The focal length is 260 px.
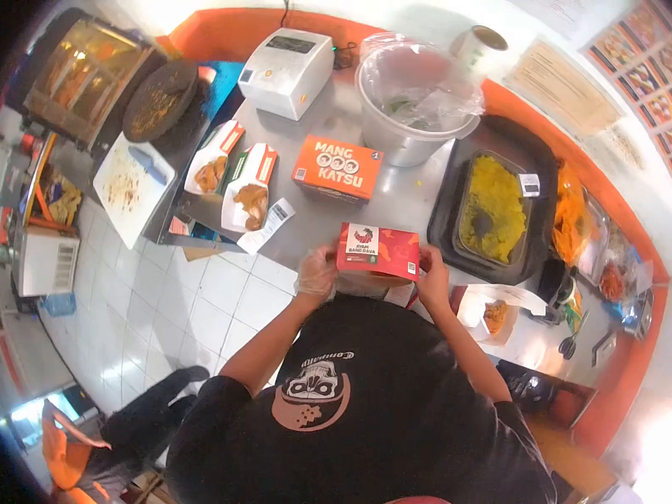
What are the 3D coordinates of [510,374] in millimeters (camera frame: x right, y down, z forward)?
(1022, 741, 1146)

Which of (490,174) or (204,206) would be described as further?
(204,206)

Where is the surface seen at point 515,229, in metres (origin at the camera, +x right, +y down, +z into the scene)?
(0.474, -0.061, 0.563)

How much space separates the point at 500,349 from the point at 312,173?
2.316ft

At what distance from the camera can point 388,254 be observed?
52.1 cm

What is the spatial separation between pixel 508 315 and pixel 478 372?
0.296 meters

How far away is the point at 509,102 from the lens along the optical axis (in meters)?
0.505

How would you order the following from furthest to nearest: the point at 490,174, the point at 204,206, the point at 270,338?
1. the point at 204,206
2. the point at 490,174
3. the point at 270,338

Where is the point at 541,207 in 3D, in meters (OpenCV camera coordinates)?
(0.581, -0.129, 0.552)

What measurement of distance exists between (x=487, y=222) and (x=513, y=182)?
14.5cm

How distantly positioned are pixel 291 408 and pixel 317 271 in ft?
1.031

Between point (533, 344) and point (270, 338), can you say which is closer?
point (270, 338)

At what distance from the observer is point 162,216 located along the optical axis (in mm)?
661

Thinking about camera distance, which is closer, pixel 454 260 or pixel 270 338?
pixel 270 338

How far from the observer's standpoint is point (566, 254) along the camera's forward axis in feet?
1.682

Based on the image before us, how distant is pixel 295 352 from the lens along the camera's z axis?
0.441m

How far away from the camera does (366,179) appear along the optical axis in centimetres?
51.7

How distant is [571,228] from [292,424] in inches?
34.08

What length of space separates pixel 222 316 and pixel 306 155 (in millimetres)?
1378

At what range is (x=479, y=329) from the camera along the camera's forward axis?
580 mm

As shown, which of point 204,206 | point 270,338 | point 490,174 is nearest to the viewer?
point 270,338

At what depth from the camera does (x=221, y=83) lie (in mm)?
677

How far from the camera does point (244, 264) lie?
149.4 cm
